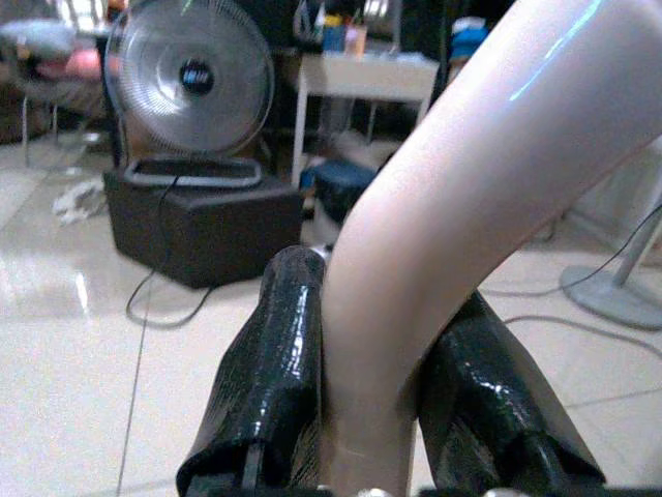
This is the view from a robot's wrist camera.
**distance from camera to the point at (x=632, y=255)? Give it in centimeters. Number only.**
129.4

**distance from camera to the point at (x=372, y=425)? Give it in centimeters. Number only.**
7.3

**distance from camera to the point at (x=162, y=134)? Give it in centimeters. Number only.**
106.0

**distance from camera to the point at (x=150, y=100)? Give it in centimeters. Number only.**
102.4

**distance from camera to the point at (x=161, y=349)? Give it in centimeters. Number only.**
98.8

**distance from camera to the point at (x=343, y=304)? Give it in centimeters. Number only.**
6.6

